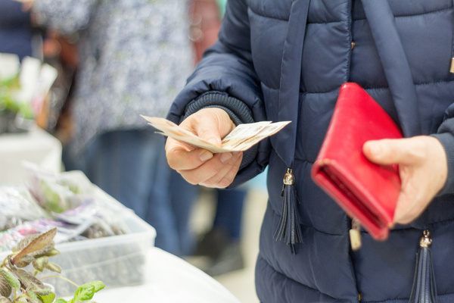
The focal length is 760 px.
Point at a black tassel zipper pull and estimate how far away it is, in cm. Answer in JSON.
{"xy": [289, 214], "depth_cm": 91.9}
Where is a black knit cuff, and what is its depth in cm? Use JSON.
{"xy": [231, 110], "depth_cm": 98.8}
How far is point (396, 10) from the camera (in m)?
0.855
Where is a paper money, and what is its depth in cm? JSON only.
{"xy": [228, 142], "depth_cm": 88.3}
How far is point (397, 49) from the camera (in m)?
0.838
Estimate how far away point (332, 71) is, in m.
0.889
